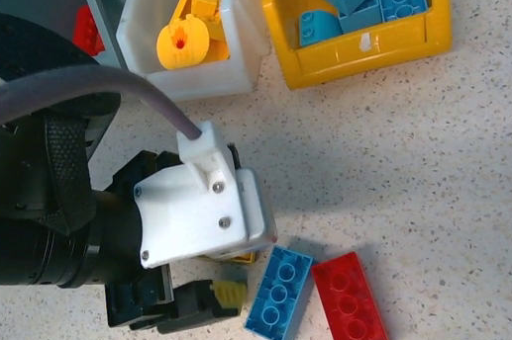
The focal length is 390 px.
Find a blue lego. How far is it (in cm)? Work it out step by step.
Position in the image: (366, 16)
Edges: (339, 21), (379, 7)
Size in the image = √((379 − 339)² + (21 − 7)²) = 42 px
Actual size ≈ 3.1 cm
Depth = focal length × actual size ÷ size in the image = 390 × 3.1 ÷ 42 = 28.8 cm
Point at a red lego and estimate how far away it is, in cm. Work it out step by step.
Position in the image: (353, 316)
Edges: (326, 314), (372, 299)
Size in the image = √((372 − 326)² + (314 − 299)²) = 48 px
Actual size ≈ 3.1 cm
Depth = focal length × actual size ÷ size in the image = 390 × 3.1 ÷ 48 = 25.2 cm
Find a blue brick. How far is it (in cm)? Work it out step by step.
Position in the image: (273, 319)
Edges: (267, 338), (298, 253)
Size in the image = √((298 − 267)² + (338 − 253)²) = 90 px
Actual size ≈ 6.3 cm
Depth = focal length × actual size ÷ size in the image = 390 × 6.3 ÷ 90 = 27.3 cm
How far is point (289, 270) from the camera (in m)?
0.277
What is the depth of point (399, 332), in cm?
25.1
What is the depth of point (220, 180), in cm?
19.9
